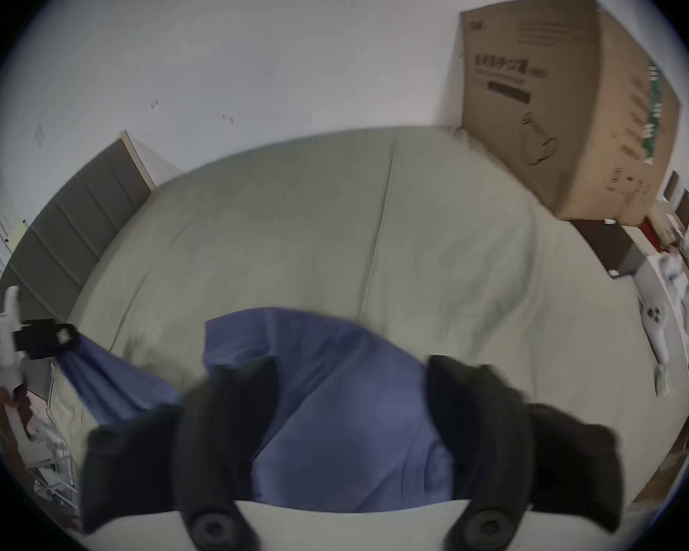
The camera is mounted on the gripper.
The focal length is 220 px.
Query: Is pixel 367,307 nearer to the point the photo was taken from than pixel 388,454? Yes or no?
Result: no
Query: Distance, pixel 388,454 to pixel 200,363?
Result: 25.2 centimeters
Query: What distance separates pixel 476,291 from the camera?
Result: 25.4 centimeters
Query: What depth would a depth sensor at the camera report for pixel 302,133?
Result: 74.6 centimeters
